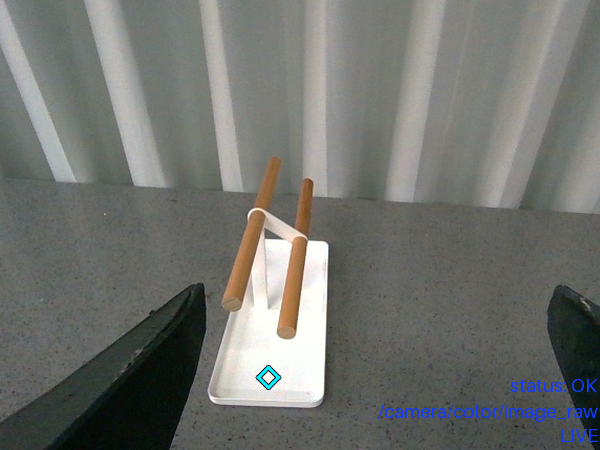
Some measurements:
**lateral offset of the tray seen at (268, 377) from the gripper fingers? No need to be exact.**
It comes to 74 millimetres left.

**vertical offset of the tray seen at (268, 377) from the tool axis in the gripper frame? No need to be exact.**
Jog 270 millimetres down.

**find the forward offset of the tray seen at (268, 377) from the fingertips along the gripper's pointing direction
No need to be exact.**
195 millimetres ahead.

